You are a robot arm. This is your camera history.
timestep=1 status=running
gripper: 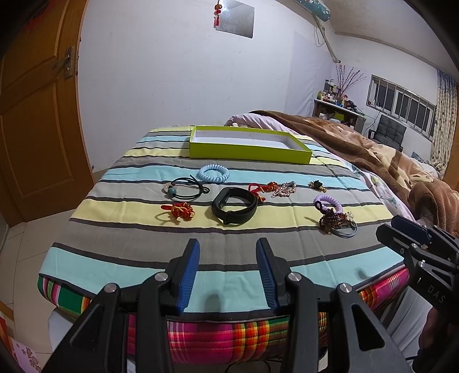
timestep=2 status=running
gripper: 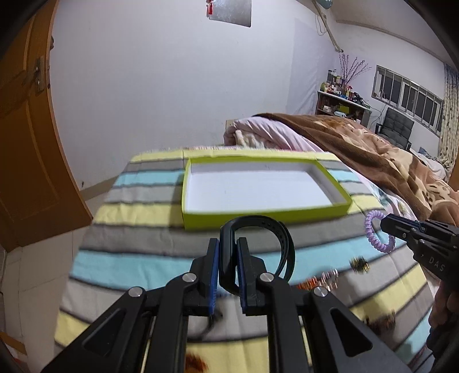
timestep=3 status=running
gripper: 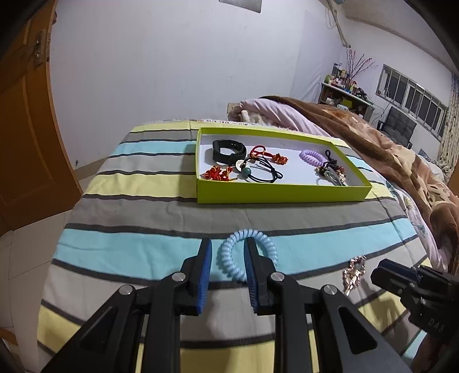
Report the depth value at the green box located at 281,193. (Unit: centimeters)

approx. 19.7 centimetres

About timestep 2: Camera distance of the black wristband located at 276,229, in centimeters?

approx. 13.7 centimetres

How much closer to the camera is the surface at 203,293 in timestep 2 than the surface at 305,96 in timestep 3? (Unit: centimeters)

165.3 centimetres

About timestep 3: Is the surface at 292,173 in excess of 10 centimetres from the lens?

yes

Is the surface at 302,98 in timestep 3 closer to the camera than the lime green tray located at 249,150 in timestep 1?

no

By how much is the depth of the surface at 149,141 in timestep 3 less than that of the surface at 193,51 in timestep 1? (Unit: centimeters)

69.8 centimetres

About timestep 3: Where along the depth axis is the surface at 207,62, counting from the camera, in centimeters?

approx. 96.2 centimetres

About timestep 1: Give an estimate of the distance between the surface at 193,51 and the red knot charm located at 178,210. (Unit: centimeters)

approx. 139.3 centimetres

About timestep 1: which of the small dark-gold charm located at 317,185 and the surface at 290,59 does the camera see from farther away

the surface at 290,59

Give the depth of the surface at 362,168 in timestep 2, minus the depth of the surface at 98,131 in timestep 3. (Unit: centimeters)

-32.3 centimetres

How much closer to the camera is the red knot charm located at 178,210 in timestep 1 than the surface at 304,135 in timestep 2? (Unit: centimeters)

41.8 centimetres

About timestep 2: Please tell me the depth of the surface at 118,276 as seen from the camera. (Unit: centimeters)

approx. 16.8 centimetres

